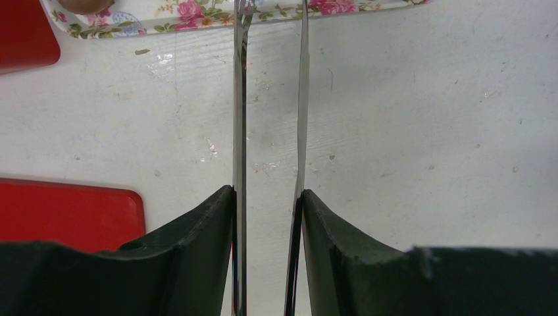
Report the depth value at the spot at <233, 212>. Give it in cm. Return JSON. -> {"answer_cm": 14.1}
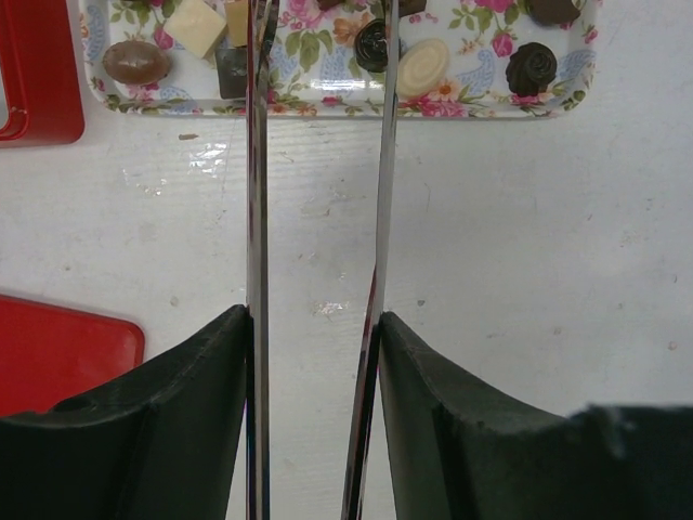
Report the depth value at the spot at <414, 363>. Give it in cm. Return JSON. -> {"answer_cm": 9.6}
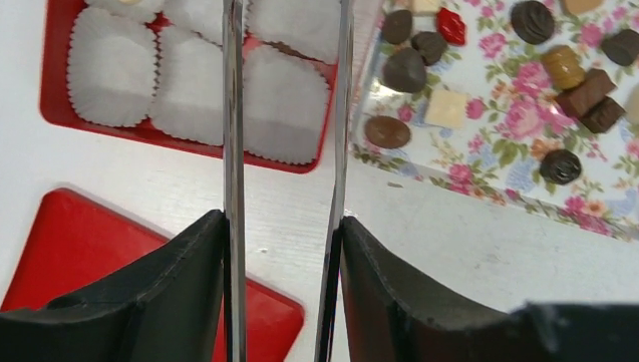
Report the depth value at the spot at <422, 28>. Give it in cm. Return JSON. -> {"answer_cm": 33.2}
